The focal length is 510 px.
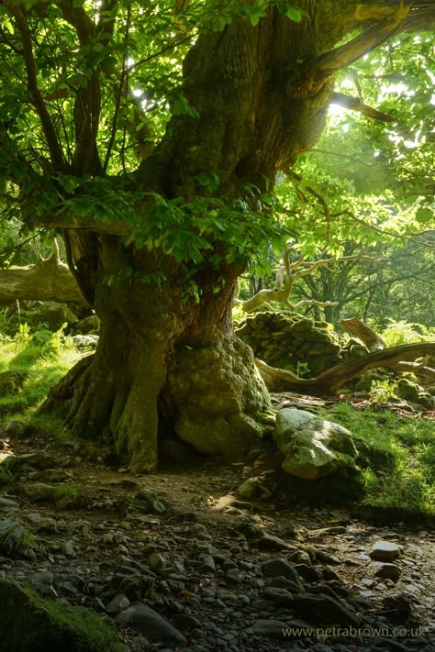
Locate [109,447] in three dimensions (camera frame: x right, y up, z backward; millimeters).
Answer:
(-1320, -1483, -6223)

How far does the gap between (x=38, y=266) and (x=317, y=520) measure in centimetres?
919

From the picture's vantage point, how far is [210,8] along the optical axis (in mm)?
4109

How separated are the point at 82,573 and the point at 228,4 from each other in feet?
13.5

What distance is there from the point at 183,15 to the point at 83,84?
158cm

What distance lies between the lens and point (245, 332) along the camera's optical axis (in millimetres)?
12531

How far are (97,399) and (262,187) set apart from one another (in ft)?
11.2

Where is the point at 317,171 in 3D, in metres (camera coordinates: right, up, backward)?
(1.94, 2.98, -9.82)

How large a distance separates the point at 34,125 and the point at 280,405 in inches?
221

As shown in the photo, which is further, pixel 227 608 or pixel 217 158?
pixel 217 158

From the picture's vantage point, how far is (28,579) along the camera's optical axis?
109 inches

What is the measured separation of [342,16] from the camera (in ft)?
20.1

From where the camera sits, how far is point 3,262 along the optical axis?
5.13 metres

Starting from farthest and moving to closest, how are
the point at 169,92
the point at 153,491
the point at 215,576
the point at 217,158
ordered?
1. the point at 217,158
2. the point at 153,491
3. the point at 169,92
4. the point at 215,576

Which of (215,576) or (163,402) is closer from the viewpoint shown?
(215,576)

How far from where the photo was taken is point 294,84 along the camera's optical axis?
599cm

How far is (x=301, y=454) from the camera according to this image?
18.3 feet

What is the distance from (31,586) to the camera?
8.73ft

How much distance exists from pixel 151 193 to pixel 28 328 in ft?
33.6

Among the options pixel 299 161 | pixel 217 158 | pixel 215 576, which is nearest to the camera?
pixel 215 576

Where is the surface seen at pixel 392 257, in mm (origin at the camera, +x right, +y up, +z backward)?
(9472, 3729, -27531)

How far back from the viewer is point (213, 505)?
5.04 meters

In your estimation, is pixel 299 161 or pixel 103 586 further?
pixel 299 161
